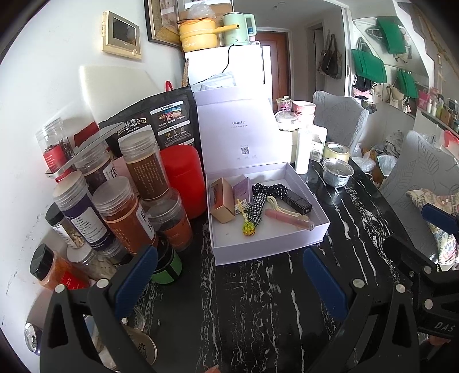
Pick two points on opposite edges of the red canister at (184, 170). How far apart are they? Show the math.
Actual span ≈ 16.4 cm
Edges: (176, 145), (199, 215)
Apparent span = √((199 - 176)² + (215 - 145)²) = 74 px
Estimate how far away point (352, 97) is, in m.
1.37
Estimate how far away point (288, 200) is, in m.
0.38
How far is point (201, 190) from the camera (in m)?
0.38
